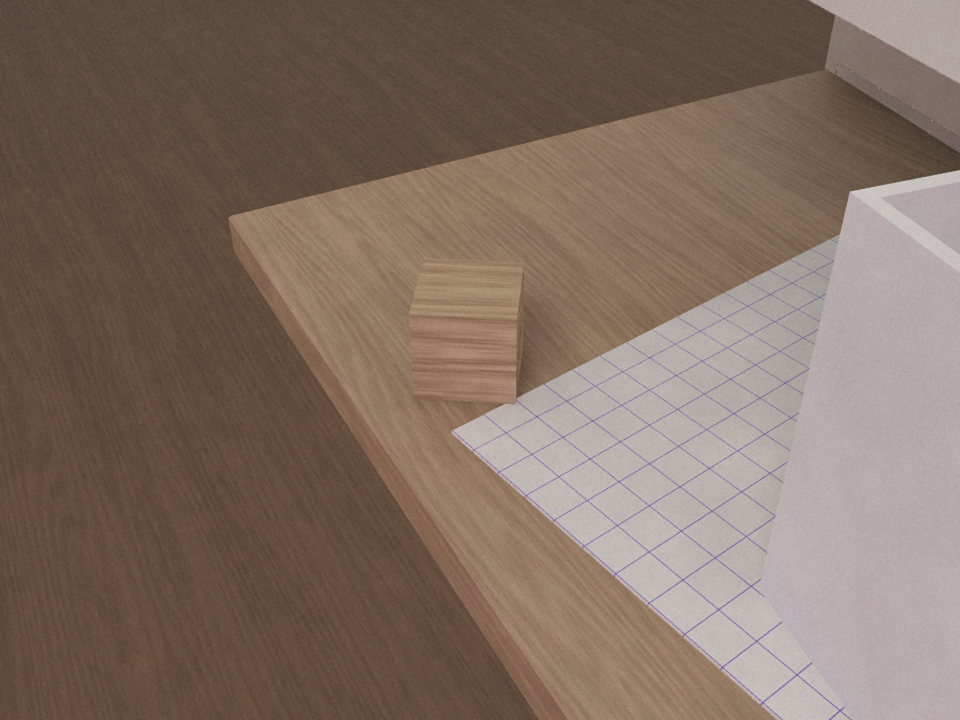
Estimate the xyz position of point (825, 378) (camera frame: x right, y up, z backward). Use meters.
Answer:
(0.108, -0.006, -0.320)

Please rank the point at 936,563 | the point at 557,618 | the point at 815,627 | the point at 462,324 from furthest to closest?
the point at 462,324 > the point at 557,618 > the point at 815,627 > the point at 936,563

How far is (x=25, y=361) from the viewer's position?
1630 millimetres

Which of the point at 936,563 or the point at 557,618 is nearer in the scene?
the point at 936,563

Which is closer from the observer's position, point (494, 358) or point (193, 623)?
point (494, 358)

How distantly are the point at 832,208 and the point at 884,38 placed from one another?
0.797 feet

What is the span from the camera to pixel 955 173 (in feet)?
0.977

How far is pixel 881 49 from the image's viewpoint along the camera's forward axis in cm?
72.3

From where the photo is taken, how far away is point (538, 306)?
1.803ft

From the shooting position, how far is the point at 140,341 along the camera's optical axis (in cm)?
166.9

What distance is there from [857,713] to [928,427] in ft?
0.392

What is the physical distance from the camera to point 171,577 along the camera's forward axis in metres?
1.270

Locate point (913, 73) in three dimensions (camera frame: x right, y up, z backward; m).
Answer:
(0.295, 0.195, -0.697)

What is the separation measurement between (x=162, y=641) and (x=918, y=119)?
96.5 centimetres

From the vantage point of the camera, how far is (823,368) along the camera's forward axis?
32.0 cm

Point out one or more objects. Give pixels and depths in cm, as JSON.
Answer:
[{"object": "cube", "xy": [467, 330], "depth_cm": 45.9}]

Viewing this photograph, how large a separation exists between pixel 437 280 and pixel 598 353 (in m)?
0.094

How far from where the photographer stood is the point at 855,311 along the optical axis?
0.980 ft
